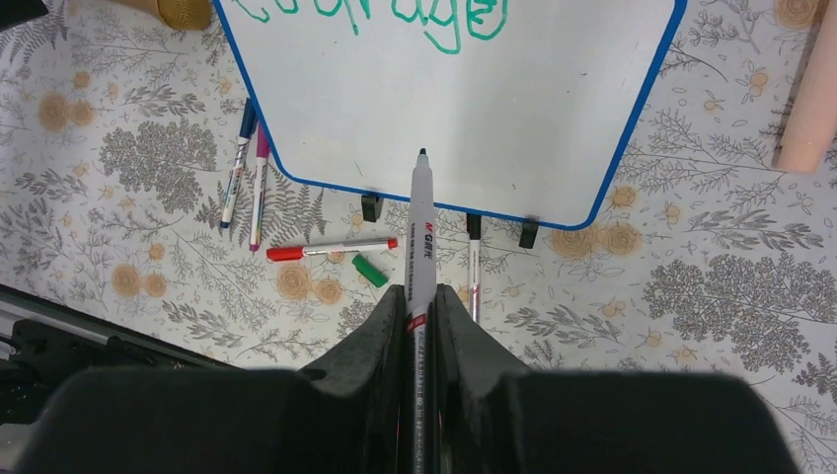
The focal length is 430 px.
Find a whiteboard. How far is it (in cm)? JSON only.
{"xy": [500, 83], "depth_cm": 28.9}
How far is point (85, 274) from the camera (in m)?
0.511
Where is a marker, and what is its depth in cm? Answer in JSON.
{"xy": [283, 254], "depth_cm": 45.0}
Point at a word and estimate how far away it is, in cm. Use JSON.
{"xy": [448, 19], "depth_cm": 26.5}
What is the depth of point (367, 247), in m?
0.434
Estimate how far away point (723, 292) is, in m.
0.381
